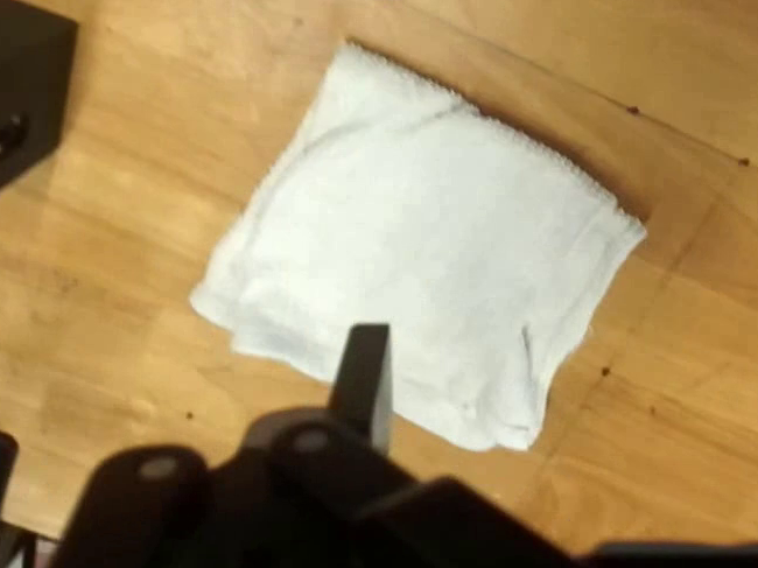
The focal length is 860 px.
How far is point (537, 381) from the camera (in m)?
0.507
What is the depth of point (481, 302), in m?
0.490
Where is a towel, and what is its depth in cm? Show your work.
Location: (425, 224)
Edges: (265, 179), (576, 344)
Size in the image = √((576 - 265)² + (344 - 179)²) = 352 px
Real size ≈ 20.2 cm
Depth = focal length · real size / size in the image = 860 · 20.2 / 352 = 49.4 cm
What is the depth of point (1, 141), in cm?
42.7
